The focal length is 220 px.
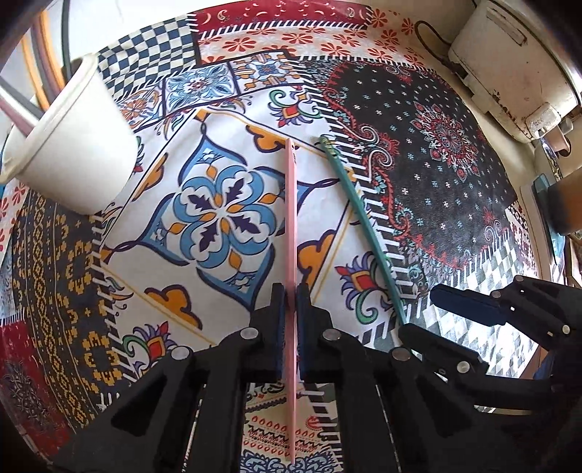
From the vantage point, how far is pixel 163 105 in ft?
0.502

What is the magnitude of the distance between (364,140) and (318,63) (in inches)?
4.52

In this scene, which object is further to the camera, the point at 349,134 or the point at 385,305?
the point at 349,134

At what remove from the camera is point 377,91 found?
18.7 cm

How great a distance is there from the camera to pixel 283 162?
149 mm

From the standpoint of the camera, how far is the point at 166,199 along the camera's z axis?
0.132 meters

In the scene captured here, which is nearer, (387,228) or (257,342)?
(257,342)

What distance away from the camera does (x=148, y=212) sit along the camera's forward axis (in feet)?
0.420

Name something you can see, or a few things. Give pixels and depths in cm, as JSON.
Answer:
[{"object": "pink chopstick", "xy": [291, 233], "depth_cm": 13.5}]

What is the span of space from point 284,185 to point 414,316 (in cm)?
12.9

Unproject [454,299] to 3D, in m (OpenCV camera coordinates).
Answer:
(0.105, 0.042, 0.111)

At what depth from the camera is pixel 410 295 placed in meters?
0.136

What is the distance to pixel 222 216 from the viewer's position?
0.442 feet

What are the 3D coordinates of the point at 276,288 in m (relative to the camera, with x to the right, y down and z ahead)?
(-0.008, 0.028, 0.113)

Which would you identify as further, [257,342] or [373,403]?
[257,342]

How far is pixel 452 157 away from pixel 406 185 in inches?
3.44

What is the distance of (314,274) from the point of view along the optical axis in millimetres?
133

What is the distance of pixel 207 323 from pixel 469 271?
0.208 metres
